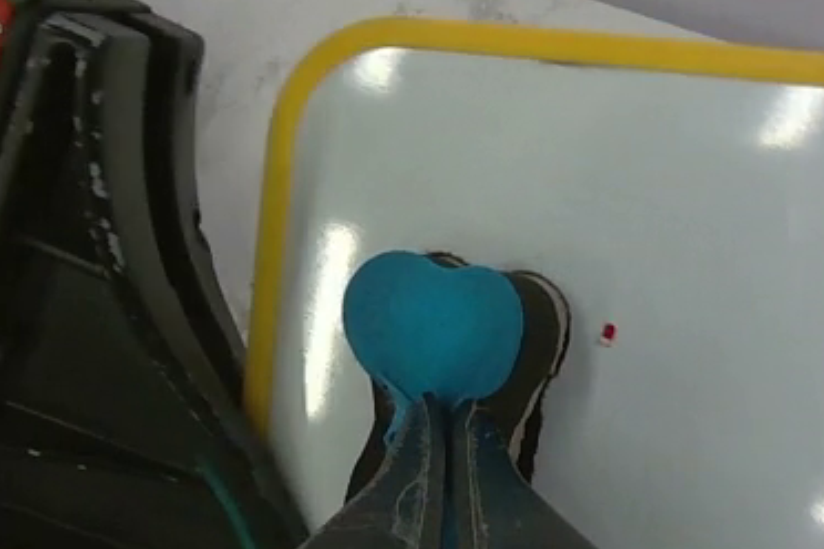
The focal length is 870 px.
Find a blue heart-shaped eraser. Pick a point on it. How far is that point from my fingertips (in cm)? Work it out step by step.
Where the fingertips would meet: pixel (452, 435), depth ≈ 14.9 cm
Blue heart-shaped eraser: pixel (430, 328), depth ≈ 14.1 cm
Ahead = object depth - fingertip depth = 14.1 - 14.9 = -0.8 cm
Right of the fingertips ≈ -0.3 cm
Down from the fingertips ≈ -1.8 cm
Total distance = sqrt(ahead^2 + right^2 + down^2) = sqrt((-0.8)^2 + (-0.3)^2 + (-1.8)^2) = 2.0 cm
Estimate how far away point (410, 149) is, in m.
0.171
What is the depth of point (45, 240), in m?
0.150
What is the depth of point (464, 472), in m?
0.113
